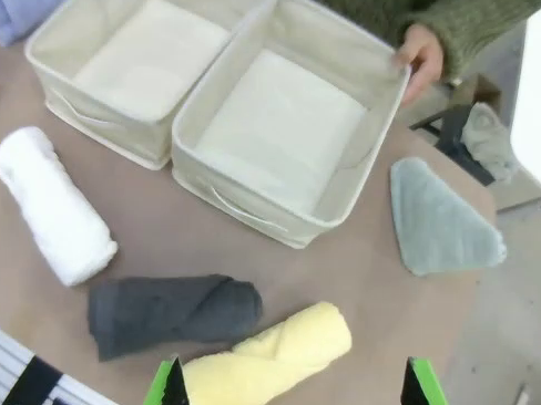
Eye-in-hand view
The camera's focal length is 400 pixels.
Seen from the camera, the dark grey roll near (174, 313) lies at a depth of 0.444 meters.
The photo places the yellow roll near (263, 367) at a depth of 0.458 meters.
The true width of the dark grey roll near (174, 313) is 0.076 meters.
